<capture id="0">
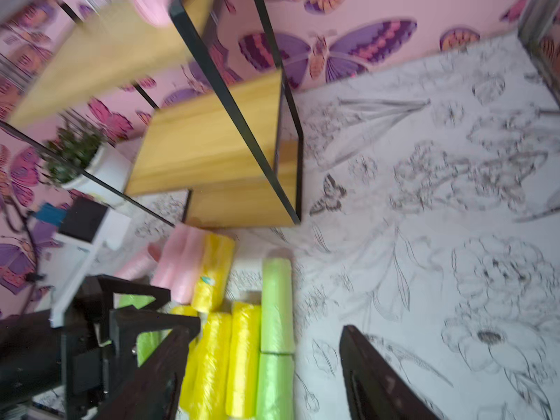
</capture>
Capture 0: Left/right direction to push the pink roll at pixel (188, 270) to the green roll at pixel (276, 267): right.
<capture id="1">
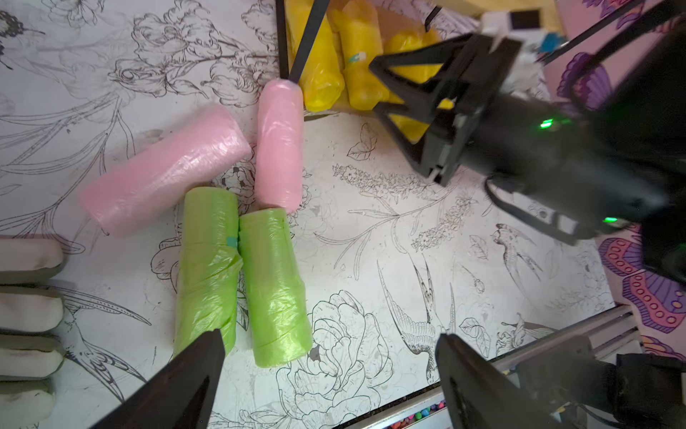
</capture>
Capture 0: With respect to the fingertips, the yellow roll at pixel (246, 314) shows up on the left side of the frame.
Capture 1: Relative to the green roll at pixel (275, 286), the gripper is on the right.
